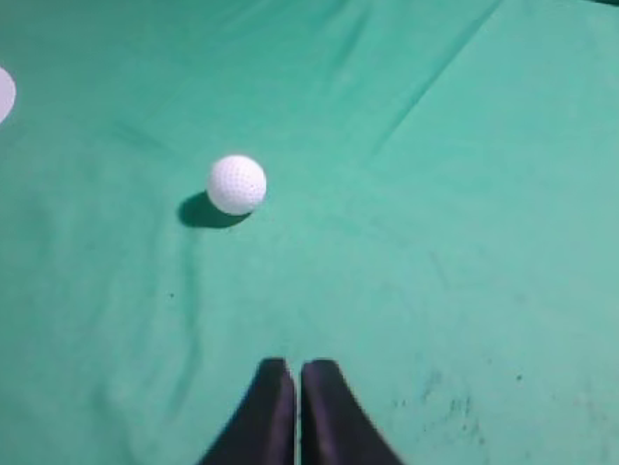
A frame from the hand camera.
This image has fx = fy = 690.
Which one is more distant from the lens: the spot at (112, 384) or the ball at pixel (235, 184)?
the ball at pixel (235, 184)
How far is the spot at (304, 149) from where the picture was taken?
0.508 m
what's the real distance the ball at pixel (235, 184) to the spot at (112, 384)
0.142 m
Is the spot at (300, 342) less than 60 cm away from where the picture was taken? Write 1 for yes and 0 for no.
1
